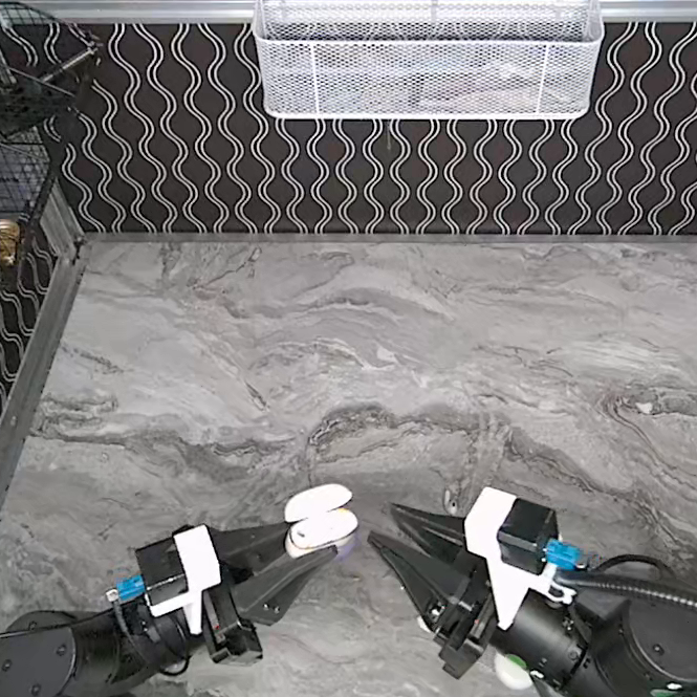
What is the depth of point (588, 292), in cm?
117.3
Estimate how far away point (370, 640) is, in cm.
85.3
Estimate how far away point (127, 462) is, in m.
0.987
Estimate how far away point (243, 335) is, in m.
1.114
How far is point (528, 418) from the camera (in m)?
1.030
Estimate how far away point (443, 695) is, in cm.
81.5
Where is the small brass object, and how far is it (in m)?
(5, 232), 0.834 m
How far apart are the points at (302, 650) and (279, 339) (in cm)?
43.0
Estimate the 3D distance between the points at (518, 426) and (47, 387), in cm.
63.6
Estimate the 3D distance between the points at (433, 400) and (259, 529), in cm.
49.6
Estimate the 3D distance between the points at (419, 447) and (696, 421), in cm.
36.6
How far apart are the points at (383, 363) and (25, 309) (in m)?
0.536
